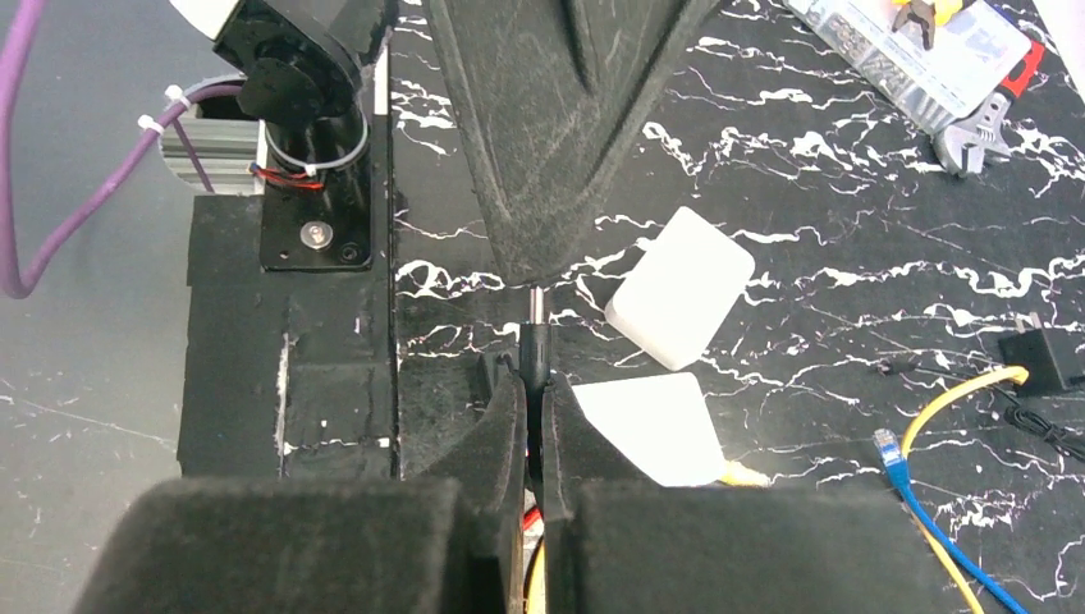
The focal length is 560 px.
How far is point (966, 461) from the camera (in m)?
0.405
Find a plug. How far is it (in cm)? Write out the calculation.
Position in the image: (1038, 348)
Endpoints: (1027, 328), (1055, 393)
Size in pixels = sqrt((1055 - 1027)**2 + (393 - 328)**2) = 71 px
Real size ~ 5.1 cm
Depth = focal length * real size / size in pixels = 560 * 5.1 / 71 = 40.2 cm
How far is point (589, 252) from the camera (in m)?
0.403
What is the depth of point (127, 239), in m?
0.344
